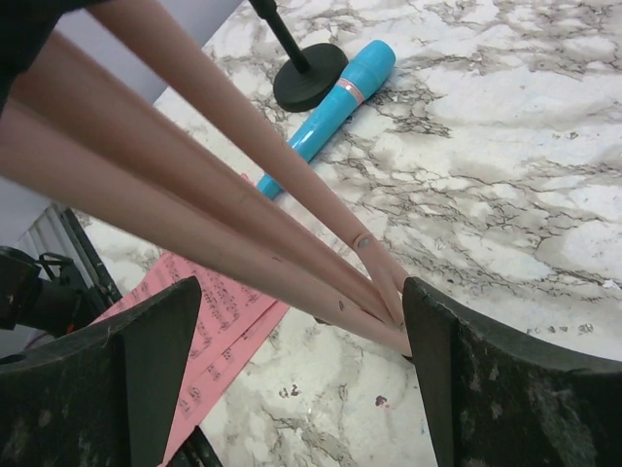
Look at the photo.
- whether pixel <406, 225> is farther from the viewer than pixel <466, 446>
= yes
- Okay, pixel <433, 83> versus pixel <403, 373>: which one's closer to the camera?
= pixel <403, 373>
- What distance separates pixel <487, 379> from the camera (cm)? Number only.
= 7.7
